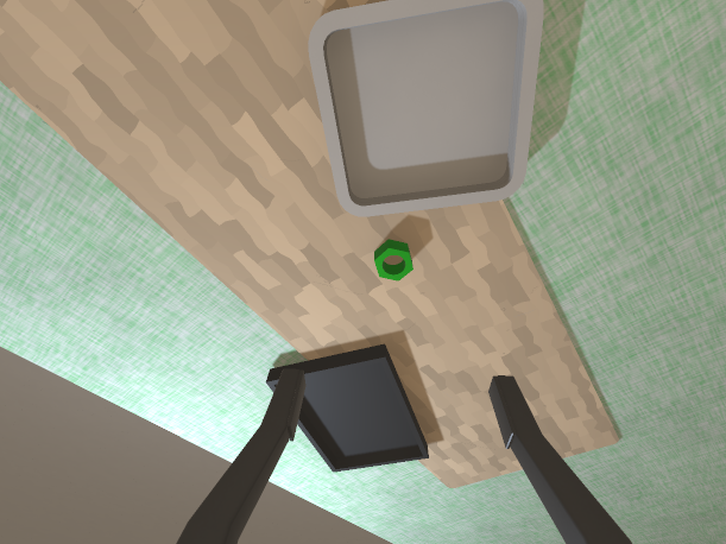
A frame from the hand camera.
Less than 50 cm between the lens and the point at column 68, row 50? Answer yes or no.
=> Yes.
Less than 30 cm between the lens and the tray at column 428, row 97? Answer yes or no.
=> Yes.
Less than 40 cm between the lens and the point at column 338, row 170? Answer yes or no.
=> Yes.
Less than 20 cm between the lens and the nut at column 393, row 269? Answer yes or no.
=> No.
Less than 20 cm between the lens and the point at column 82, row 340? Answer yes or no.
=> No.
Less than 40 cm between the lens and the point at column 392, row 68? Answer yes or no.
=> Yes.
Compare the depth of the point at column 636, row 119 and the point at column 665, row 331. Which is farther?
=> The point at column 665, row 331.
